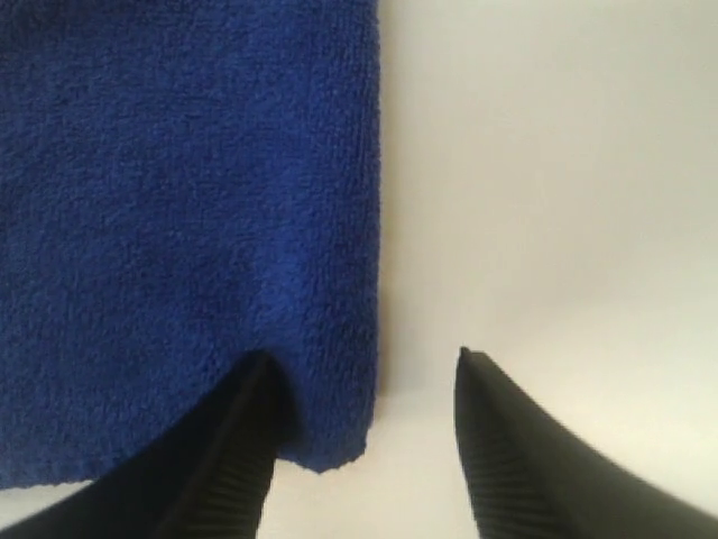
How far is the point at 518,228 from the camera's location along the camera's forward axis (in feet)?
0.449

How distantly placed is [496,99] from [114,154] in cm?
8.7

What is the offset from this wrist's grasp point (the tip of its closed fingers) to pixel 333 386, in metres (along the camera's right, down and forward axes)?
(-0.007, -0.001, 0.002)

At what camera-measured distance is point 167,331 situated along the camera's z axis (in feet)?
0.402

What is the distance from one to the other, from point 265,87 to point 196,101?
1.5 cm

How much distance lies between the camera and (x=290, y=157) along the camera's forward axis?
4.81 inches

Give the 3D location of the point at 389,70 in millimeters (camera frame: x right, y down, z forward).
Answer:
(8, -40, 128)

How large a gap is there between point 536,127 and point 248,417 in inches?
3.70

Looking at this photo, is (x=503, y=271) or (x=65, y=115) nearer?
(x=65, y=115)

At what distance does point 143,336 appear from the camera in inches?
4.80

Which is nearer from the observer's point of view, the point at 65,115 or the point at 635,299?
the point at 65,115

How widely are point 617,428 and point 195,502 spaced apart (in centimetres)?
11.2

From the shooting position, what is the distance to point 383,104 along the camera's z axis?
0.422ft

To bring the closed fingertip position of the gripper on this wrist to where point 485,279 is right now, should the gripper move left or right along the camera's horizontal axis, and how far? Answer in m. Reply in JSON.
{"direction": "right", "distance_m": 0.030}

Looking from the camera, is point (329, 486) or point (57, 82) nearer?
point (57, 82)

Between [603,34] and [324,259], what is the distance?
8.8 cm

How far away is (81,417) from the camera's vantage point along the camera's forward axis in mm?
121

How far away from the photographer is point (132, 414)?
12.2 centimetres

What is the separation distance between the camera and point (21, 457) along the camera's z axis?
4.68 inches

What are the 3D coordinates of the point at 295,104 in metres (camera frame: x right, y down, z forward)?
(-0.013, -0.031, 0.121)

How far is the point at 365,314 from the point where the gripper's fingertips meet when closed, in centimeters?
1.7

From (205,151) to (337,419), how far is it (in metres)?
0.066

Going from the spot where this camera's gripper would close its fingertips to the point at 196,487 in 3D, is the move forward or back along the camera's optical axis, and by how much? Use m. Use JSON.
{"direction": "back", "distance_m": 0.036}

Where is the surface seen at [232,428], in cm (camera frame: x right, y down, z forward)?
(-2.3, 3.3, 10.1)

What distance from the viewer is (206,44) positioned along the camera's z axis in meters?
0.118
